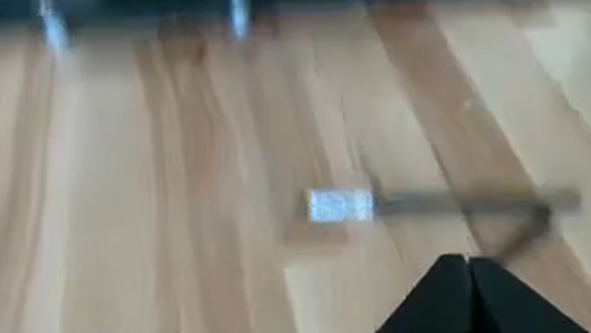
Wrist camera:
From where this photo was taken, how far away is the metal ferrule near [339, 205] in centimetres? 30.8
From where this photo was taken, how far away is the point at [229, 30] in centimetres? 41.6
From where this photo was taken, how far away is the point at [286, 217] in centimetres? 30.4
